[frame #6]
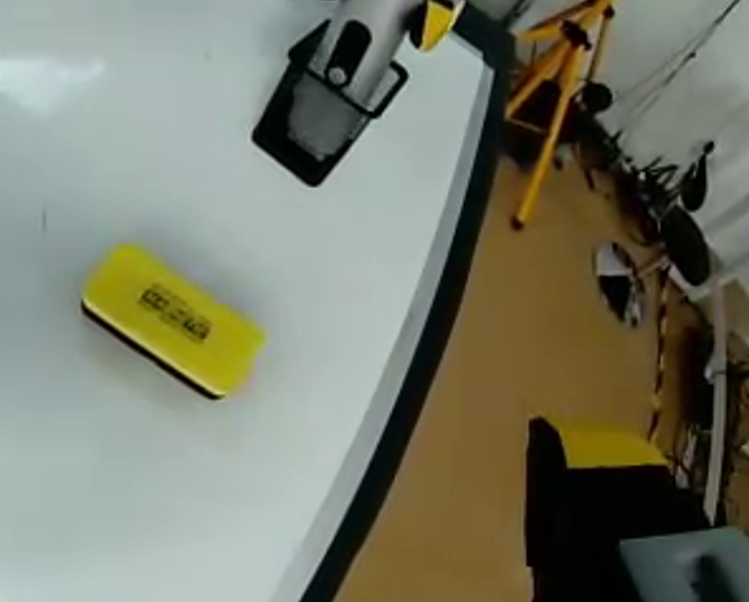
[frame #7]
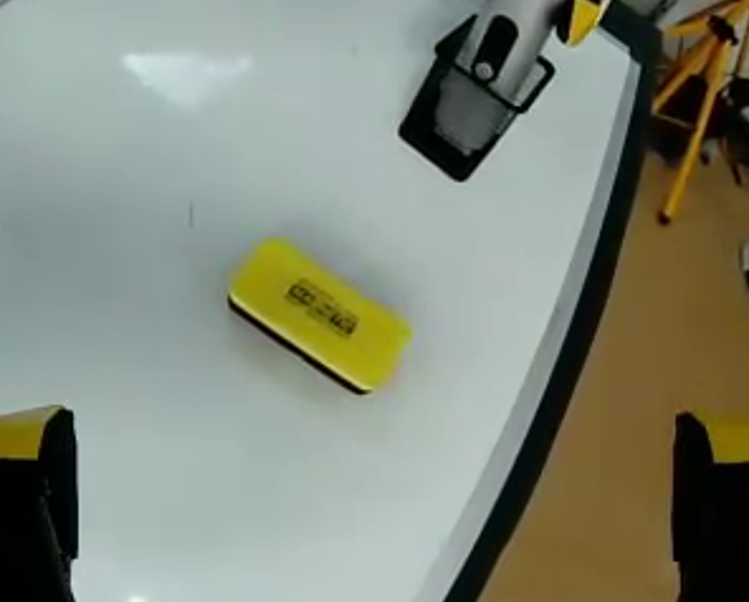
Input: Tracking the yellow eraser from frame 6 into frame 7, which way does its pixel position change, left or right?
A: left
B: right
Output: B: right
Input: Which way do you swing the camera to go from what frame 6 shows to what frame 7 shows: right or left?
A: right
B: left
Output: B: left
